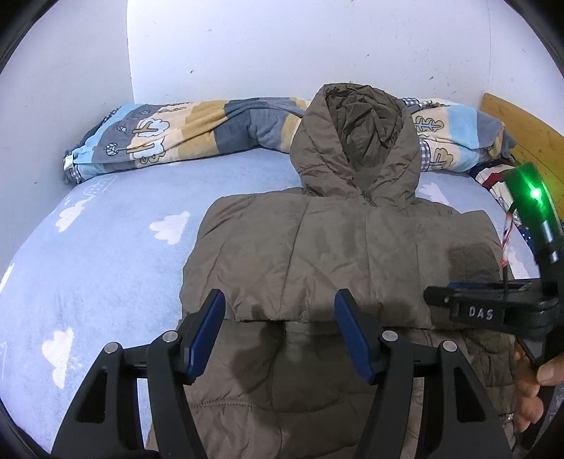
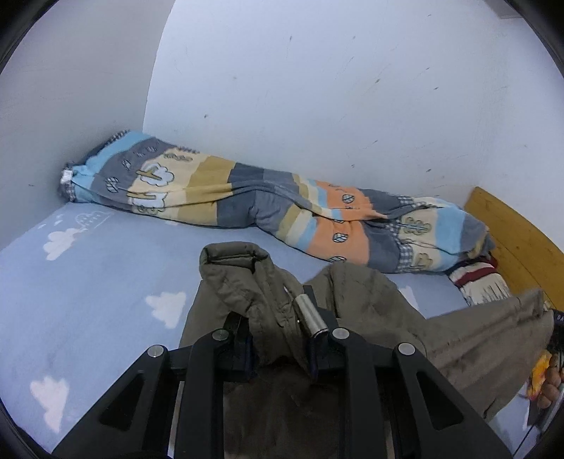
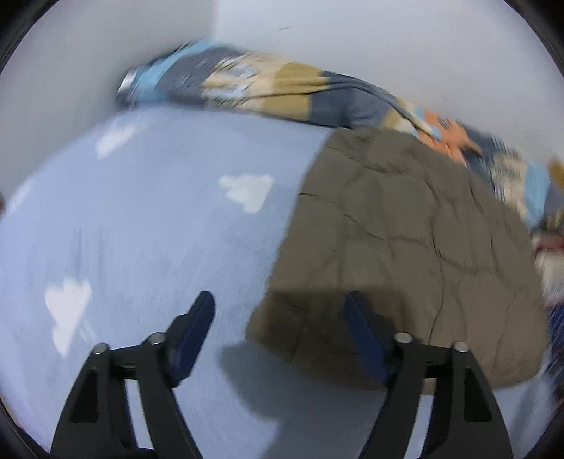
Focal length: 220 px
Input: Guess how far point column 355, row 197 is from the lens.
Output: 190 millimeters.
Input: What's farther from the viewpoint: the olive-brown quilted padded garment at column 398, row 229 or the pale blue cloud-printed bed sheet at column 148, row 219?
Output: The pale blue cloud-printed bed sheet.
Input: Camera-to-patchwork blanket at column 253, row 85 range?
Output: 420 millimeters.
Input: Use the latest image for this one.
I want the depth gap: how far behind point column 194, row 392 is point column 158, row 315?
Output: 35 millimeters.
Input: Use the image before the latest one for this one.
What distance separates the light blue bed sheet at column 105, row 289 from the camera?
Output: 305 millimeters.
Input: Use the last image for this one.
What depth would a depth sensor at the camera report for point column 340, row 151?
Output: 232 millimeters.
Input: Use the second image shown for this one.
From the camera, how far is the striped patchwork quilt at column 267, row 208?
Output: 574 millimeters.
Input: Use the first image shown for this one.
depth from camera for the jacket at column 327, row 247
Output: 197 millimeters.
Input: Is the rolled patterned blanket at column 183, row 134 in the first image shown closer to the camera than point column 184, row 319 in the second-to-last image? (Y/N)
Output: N.
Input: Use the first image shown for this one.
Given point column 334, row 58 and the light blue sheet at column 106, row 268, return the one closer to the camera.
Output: The light blue sheet at column 106, row 268.
